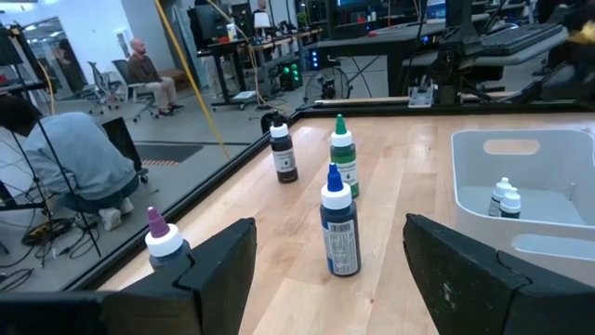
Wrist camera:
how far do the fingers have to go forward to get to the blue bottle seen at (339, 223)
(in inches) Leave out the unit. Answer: 5.8
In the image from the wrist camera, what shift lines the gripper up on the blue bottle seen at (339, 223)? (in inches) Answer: 1.0 to the right and 3.3 down
